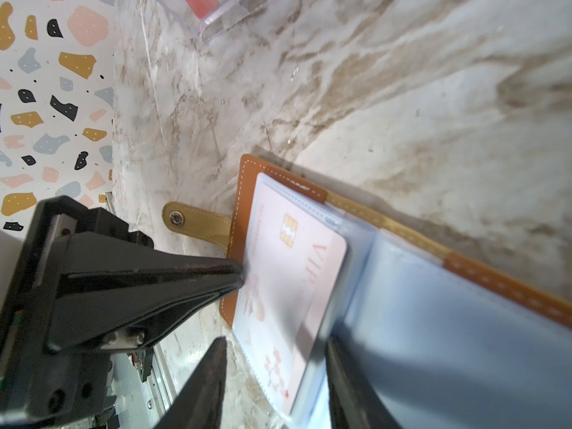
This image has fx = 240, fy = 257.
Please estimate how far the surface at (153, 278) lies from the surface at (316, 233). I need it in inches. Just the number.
3.4

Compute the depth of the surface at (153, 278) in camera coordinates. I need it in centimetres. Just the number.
11.7

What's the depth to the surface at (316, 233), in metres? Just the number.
0.087

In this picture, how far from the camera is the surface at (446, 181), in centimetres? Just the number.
6.9

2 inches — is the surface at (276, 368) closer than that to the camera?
nope

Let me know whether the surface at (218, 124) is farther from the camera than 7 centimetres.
yep

